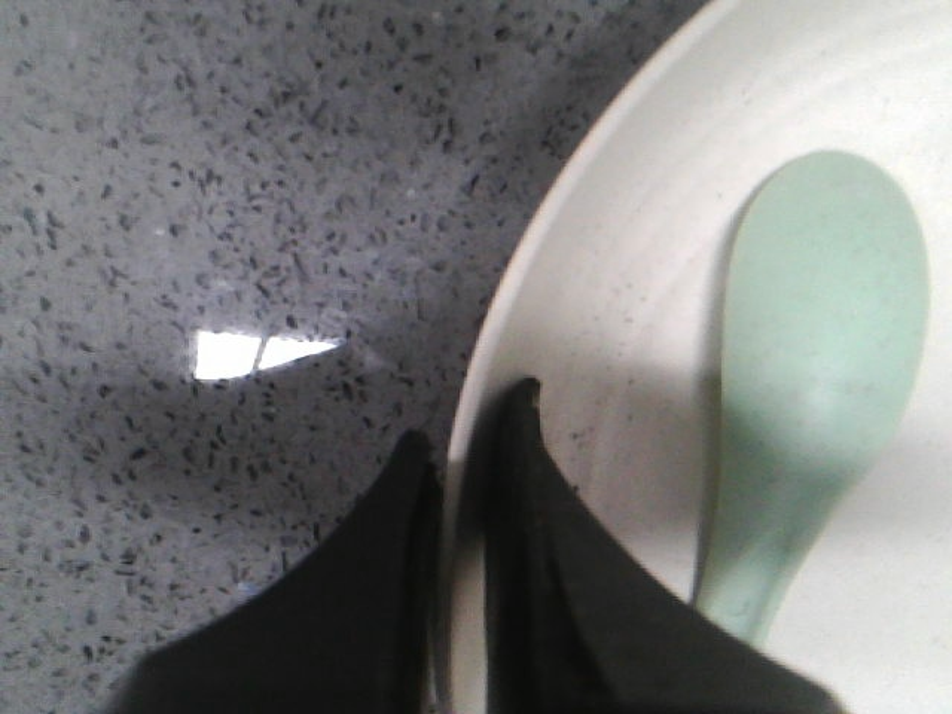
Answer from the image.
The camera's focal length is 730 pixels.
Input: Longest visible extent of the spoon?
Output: approx. 81 millimeters
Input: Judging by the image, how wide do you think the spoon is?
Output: approx. 36 millimeters
